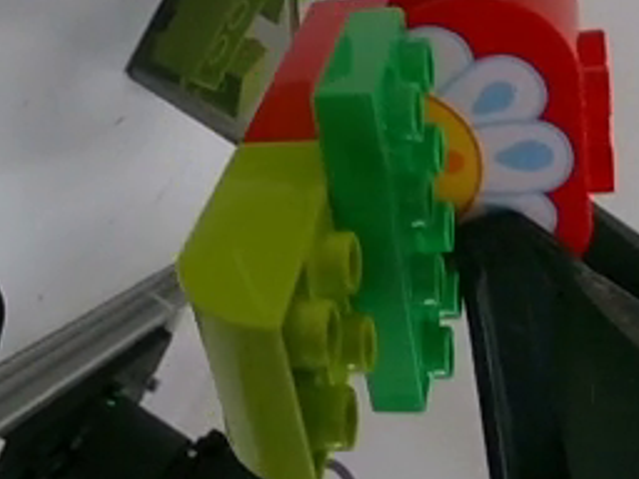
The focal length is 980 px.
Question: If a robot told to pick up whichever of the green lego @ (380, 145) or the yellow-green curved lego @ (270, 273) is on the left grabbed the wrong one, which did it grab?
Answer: The green lego.

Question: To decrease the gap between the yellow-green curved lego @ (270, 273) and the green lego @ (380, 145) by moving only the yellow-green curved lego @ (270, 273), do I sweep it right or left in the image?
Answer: Right.

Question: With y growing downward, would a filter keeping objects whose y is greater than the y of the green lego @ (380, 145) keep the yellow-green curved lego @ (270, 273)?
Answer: Yes.

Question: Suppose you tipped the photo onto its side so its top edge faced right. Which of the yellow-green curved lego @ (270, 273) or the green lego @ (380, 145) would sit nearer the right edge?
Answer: The green lego.

